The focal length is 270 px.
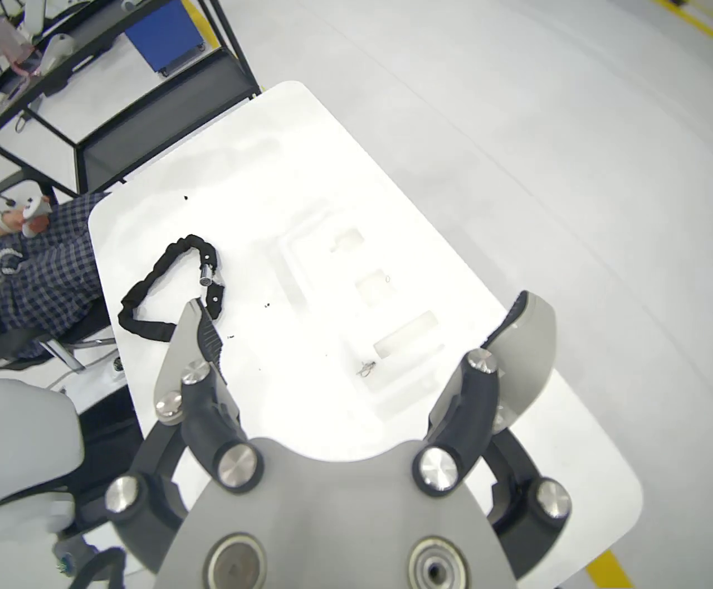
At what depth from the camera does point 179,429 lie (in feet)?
0.270

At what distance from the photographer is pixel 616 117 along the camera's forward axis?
3.647 feet

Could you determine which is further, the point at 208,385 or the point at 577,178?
the point at 577,178

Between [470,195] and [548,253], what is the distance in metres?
0.381

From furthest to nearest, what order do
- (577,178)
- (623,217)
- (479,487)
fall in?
(577,178)
(623,217)
(479,487)

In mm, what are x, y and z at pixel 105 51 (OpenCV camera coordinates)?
(-2139, -2070, 2095)

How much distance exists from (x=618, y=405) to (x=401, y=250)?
1005mm

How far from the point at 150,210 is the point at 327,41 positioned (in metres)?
1.666

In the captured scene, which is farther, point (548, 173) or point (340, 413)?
point (548, 173)

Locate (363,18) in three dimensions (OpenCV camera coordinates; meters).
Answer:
(0.101, -1.673, 1.570)

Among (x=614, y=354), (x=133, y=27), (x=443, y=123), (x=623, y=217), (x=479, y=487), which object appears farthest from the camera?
(x=133, y=27)

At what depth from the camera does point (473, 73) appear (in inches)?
51.79

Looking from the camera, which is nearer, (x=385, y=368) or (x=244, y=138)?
(x=385, y=368)

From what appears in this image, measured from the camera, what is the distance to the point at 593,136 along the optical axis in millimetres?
1102

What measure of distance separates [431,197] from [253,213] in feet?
2.826

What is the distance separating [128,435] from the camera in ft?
2.404

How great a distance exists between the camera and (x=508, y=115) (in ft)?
3.952

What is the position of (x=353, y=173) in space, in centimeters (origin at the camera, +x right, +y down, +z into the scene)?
(0.9, -20.5, 49.1)

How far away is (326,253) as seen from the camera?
435mm

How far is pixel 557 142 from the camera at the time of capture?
1.121m

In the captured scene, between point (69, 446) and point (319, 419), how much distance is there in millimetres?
426

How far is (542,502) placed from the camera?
64 millimetres

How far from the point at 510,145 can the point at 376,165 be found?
41.07 inches
